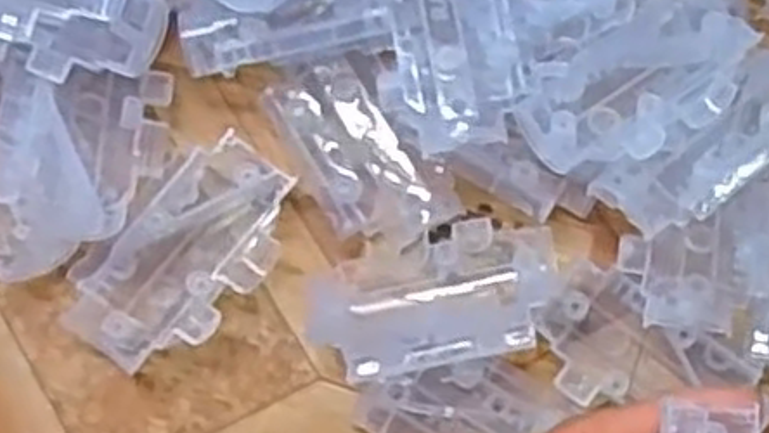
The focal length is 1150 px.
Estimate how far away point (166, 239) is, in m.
0.316
